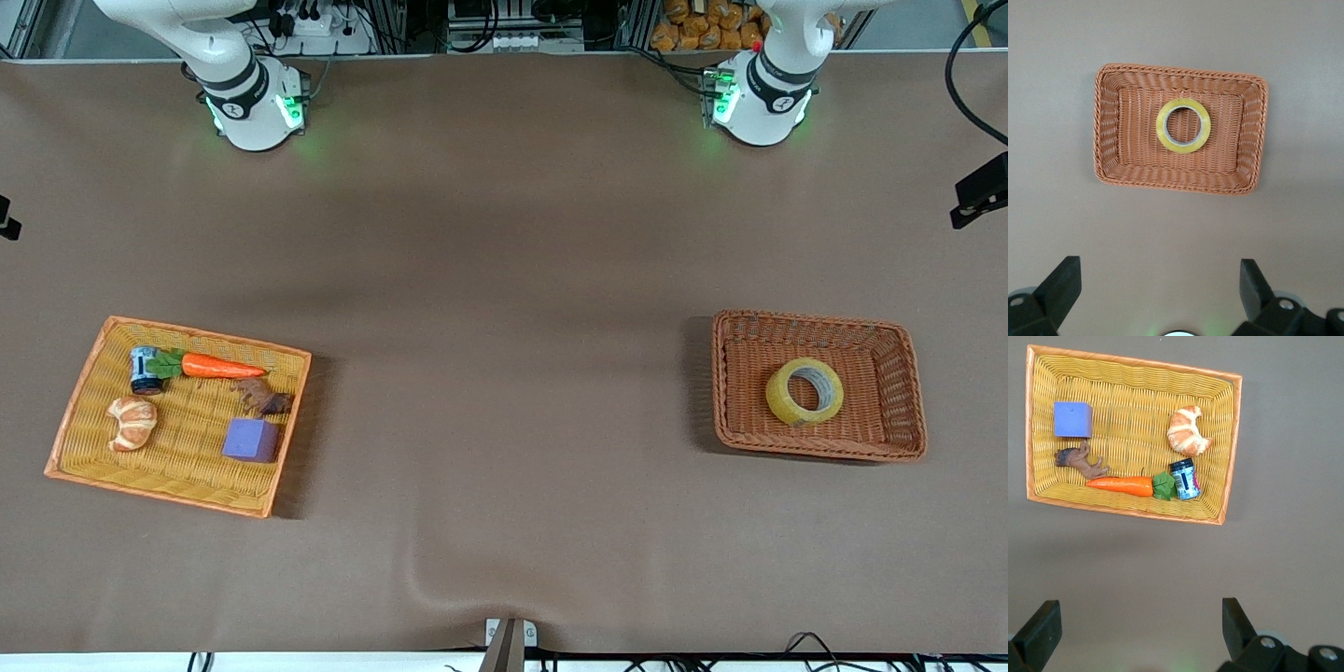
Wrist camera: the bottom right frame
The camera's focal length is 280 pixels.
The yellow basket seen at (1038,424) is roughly 15.5 inches across.
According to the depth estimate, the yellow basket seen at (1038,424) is 20.7 inches from the camera.
